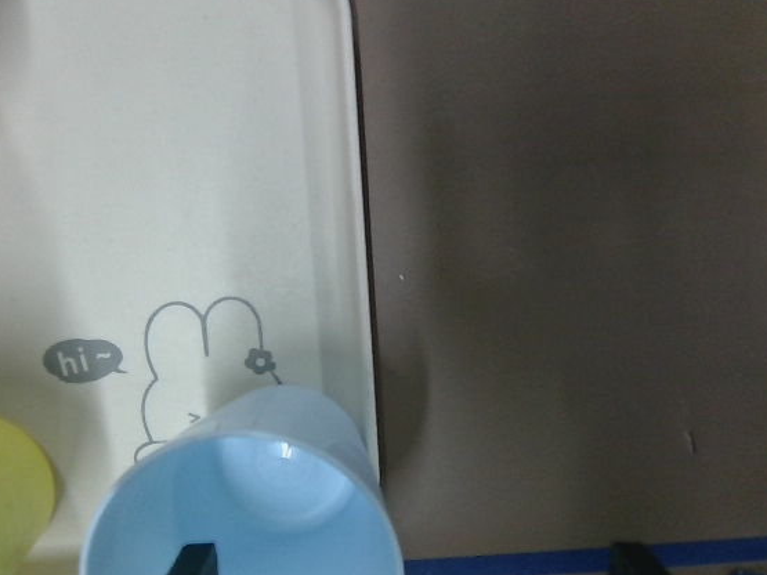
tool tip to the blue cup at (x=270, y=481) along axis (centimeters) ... 5.5
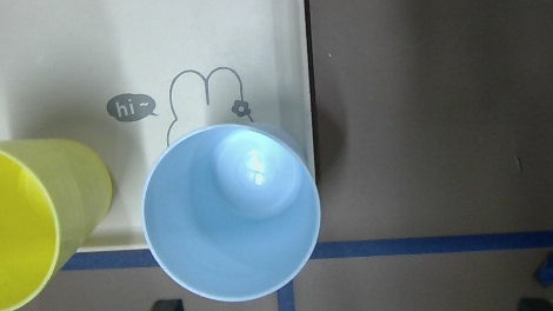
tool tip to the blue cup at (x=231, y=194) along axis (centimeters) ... 15.0
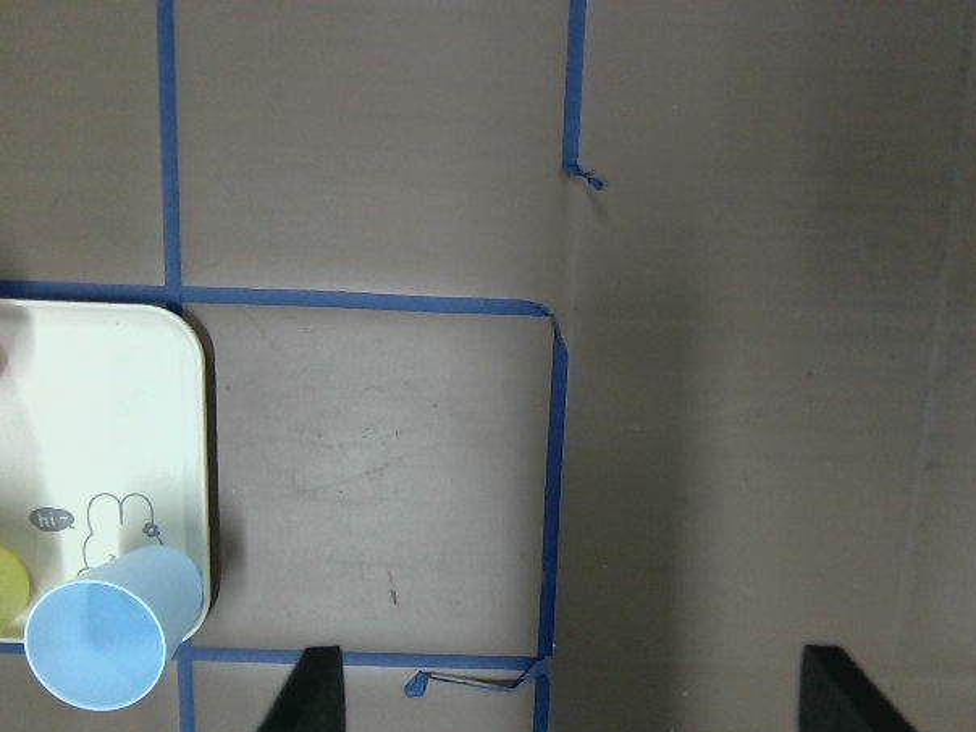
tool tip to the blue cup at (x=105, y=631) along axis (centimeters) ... 28.6
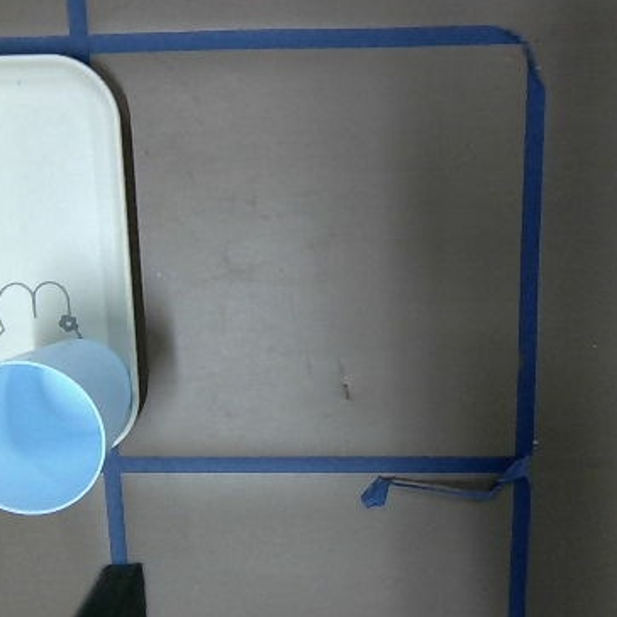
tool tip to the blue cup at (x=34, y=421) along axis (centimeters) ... 27.0
